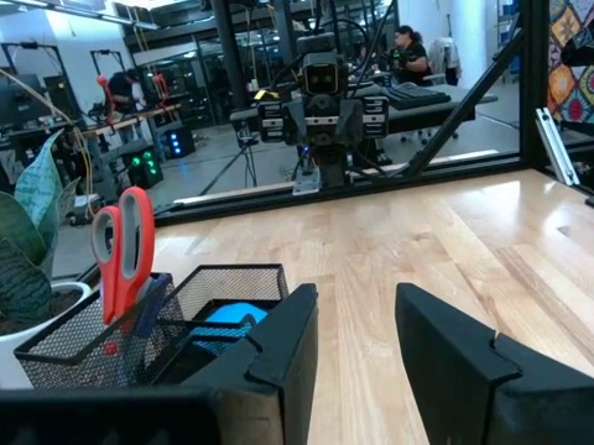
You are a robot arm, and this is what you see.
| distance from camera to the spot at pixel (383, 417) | 0.279 meters. |
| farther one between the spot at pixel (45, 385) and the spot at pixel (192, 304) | The spot at pixel (192, 304). |
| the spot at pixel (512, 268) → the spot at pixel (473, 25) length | 5.349 meters. |
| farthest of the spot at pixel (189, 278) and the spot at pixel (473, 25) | The spot at pixel (473, 25). |
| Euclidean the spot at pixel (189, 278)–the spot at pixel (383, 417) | 0.246 meters. |
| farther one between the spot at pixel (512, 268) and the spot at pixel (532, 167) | The spot at pixel (532, 167). |
